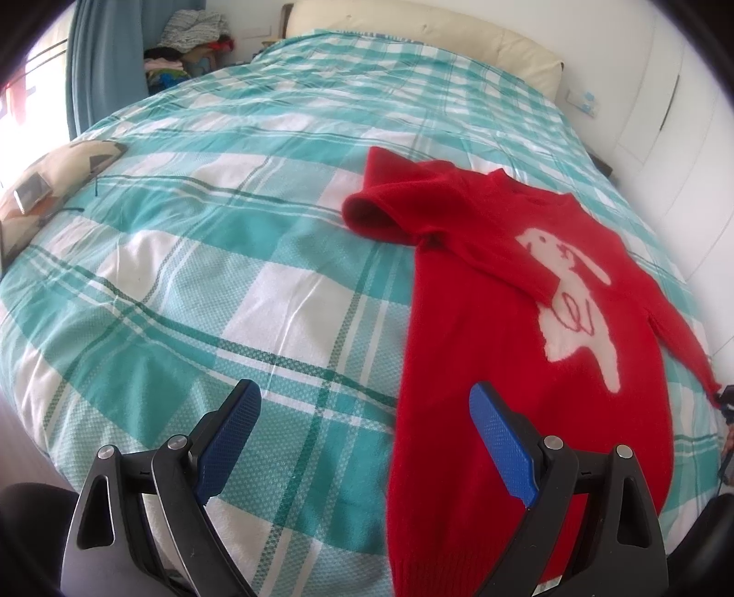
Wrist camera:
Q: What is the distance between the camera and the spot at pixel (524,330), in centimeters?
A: 20.2
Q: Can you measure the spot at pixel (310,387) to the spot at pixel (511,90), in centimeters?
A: 159.4
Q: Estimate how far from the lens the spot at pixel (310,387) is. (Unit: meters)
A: 0.159
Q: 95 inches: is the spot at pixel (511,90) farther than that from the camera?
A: no
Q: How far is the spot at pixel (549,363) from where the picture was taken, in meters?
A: 0.182
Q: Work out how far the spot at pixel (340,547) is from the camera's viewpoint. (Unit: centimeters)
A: 10.3
